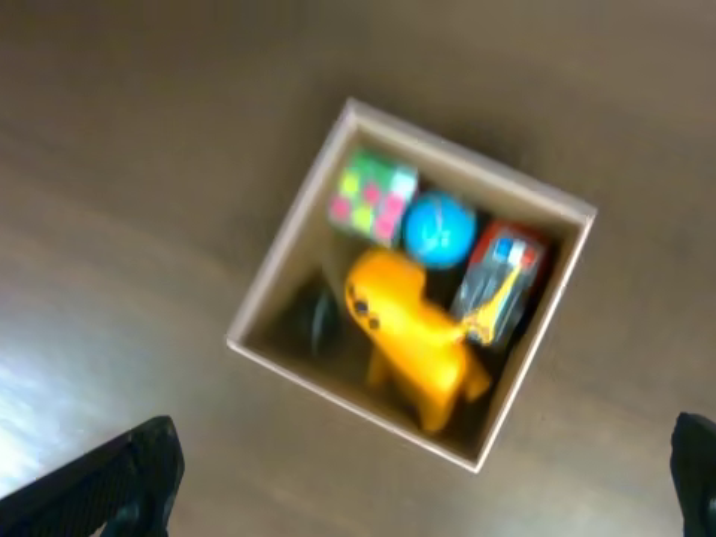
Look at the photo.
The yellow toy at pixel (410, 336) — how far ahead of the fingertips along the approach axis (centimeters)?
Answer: 23
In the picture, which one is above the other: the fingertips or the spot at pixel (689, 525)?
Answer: The fingertips
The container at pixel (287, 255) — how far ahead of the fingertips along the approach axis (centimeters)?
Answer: 25
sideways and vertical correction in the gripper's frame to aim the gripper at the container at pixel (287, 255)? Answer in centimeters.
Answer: 9 left, 7 down
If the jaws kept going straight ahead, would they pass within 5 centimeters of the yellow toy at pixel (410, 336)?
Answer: No
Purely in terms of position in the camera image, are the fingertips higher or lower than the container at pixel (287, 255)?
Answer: Lower
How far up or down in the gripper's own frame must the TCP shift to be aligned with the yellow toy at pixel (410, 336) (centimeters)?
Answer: 12 down
